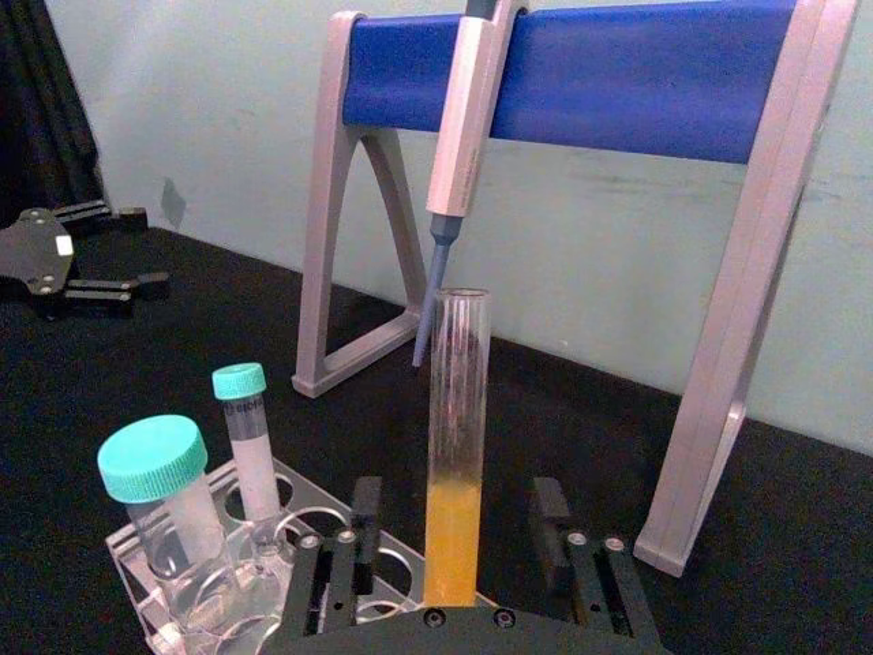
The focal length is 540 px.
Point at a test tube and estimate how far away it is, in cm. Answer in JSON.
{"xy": [461, 326], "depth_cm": 15.9}
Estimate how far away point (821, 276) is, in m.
0.344
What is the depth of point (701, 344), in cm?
25.7
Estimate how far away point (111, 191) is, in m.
0.922
